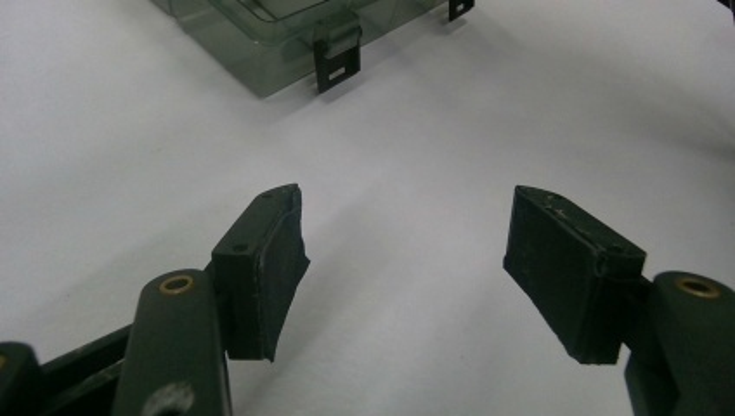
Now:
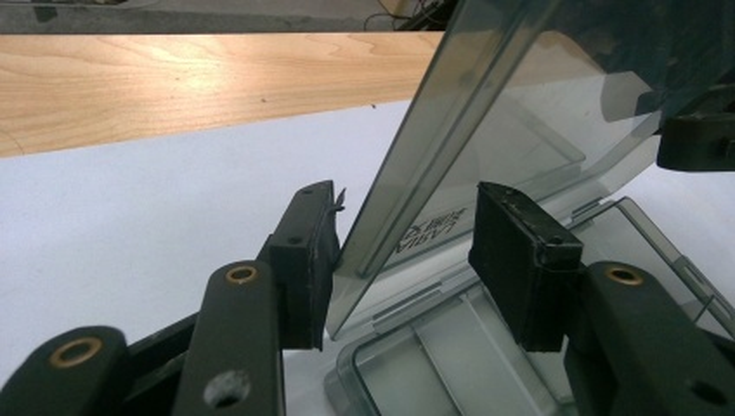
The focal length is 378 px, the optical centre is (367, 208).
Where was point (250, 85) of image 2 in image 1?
out of view
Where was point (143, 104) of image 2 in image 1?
out of view
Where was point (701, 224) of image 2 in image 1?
out of view
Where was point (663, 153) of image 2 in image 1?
moved
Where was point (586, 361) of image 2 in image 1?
on the gripper
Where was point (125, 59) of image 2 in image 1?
out of view
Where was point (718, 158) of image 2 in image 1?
moved
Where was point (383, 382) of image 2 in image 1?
out of view
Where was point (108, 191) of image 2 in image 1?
out of view
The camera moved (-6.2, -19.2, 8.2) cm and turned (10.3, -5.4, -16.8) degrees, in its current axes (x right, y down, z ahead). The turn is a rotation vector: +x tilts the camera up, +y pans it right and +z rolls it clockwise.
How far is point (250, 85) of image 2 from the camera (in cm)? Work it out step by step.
Same point in image 1: out of view, so can't triangulate
Depth by eye ≈ 24.5 cm
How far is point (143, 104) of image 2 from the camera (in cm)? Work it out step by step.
Same point in image 1: out of view, so can't triangulate
Depth by eye ≈ 20.7 cm
